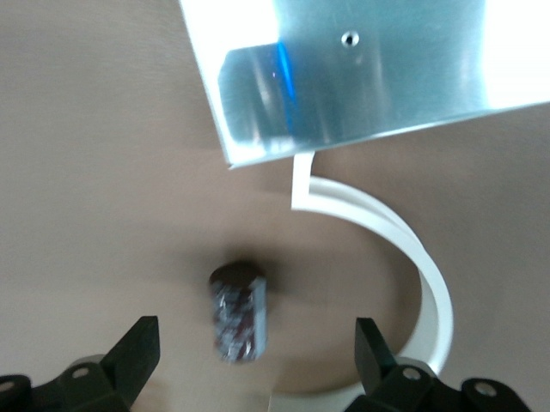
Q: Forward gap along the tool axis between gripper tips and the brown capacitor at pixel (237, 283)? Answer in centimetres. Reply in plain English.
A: The brown capacitor at pixel (237, 283) is 0.6 cm ahead.
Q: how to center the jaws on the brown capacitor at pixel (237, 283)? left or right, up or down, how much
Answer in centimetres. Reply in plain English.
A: The move is 1.0 cm left and 2.4 cm up.
